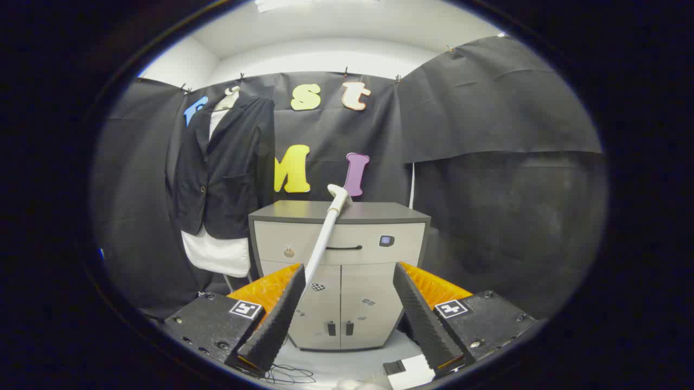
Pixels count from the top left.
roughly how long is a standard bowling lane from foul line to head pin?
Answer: about 18 metres (60 feet)
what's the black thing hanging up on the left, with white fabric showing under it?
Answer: it's a black blazer on a hanger.
Is pixel (441, 144) further away from the camera than the spot at pixel (288, 252)?
Answer: Yep.
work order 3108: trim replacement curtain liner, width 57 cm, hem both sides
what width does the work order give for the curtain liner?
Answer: 57 cm
Determine whether the white shirt at pixel (216, 254) is located at a distance greater than 9 inches from the camera.
Answer: Yep.
how far away is the dark handle at pixel (344, 248) from the camera in this shot
In inches, please. Number only.
Answer: 19.6
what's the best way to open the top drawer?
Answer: pull its handle straight out
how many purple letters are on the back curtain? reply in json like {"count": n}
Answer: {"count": 1}
What distance is the dark jacket at pixel (225, 162) from the camera at? In inches, please. Number only.
Answer: 19.0
